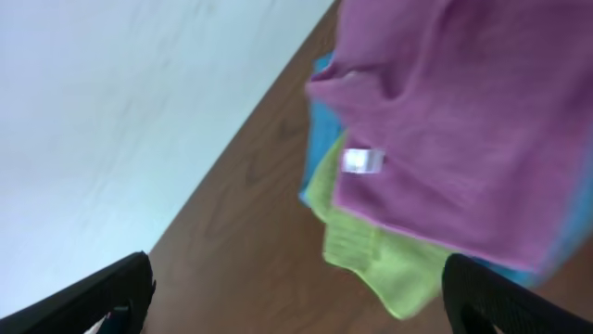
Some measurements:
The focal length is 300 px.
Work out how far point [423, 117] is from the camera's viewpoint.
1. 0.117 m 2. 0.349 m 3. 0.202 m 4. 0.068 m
3
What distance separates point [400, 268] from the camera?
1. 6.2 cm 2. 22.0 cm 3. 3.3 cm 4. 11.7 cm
2
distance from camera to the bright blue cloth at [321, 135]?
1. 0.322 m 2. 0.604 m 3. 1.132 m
1
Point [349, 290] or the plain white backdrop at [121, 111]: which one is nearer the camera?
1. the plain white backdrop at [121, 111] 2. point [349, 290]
2
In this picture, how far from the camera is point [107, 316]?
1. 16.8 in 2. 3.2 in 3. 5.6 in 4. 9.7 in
2
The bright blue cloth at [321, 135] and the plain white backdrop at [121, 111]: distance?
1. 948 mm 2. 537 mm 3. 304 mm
3
